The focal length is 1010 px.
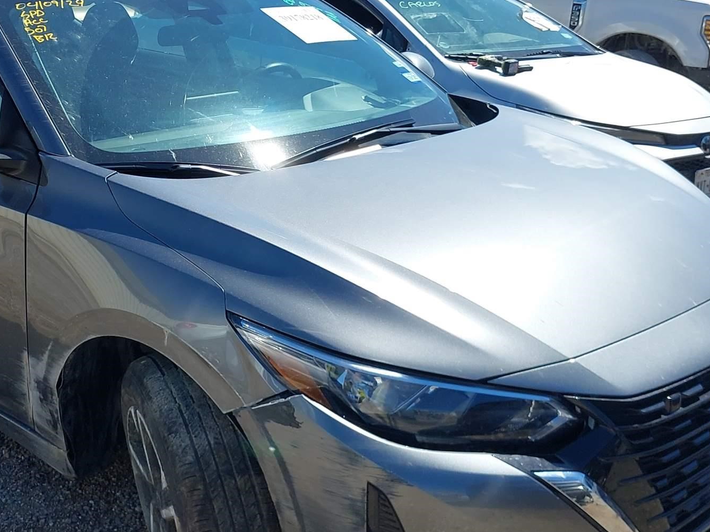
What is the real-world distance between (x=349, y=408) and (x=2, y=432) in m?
1.52

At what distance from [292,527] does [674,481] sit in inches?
35.0

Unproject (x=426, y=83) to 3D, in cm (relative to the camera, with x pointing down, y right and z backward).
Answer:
(-70, 27, -392)

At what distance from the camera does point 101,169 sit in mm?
2807

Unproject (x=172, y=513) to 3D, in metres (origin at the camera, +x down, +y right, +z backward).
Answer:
(0.65, -0.48, -2.61)

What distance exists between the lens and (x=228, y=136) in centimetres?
305

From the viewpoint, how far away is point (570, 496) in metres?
2.21

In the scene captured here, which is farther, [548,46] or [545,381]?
[548,46]

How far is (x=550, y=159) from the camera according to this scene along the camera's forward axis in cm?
335

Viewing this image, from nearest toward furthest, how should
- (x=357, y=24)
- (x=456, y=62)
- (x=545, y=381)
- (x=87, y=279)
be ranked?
(x=545, y=381)
(x=87, y=279)
(x=357, y=24)
(x=456, y=62)

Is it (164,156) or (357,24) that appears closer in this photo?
(164,156)

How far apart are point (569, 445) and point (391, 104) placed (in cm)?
171

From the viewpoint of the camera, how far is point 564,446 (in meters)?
2.25

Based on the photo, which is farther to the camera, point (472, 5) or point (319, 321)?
point (472, 5)

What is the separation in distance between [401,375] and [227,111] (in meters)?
1.29

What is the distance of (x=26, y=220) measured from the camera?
2.87 meters

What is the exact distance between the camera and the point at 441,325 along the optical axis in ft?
7.55

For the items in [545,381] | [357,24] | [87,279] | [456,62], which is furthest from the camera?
[456,62]

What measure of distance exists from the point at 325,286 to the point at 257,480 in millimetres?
504

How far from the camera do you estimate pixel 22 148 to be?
2919mm

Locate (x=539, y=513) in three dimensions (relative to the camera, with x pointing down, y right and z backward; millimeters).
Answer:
(534, 394, -2206)

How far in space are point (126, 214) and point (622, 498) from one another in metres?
1.42

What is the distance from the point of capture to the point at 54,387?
2905 millimetres
